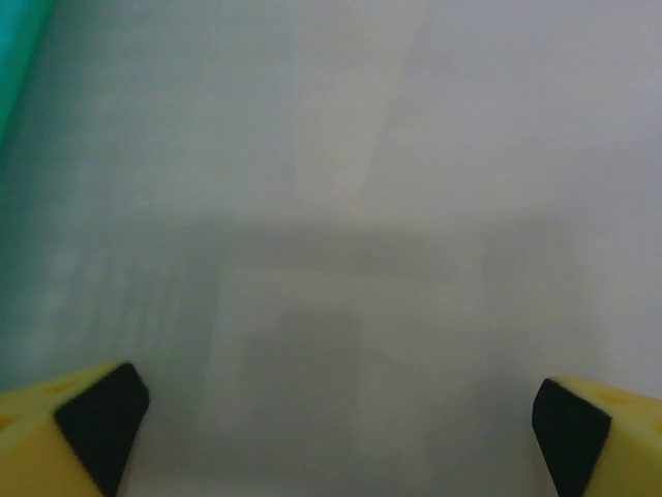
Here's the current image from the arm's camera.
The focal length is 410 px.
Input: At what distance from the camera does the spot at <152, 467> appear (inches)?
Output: 3.6 inches
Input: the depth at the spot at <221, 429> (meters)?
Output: 0.094 meters
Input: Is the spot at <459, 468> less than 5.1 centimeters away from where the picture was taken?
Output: nope
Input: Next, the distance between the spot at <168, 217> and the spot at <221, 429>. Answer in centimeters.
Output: 5.3 centimeters
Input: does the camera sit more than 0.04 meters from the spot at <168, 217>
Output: yep
